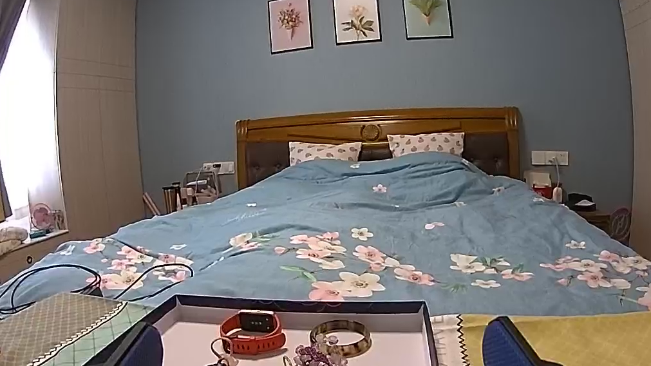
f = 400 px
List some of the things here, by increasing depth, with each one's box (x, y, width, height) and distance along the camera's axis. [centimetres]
brown bracelet: [310, 319, 62, 39], 37.4 cm
red smart watch: [220, 310, 66, 46], 42.3 cm
white patterned pillow: [387, 132, 77, 26], 211.2 cm
white patterned pillow: [289, 141, 73, 25], 240.1 cm

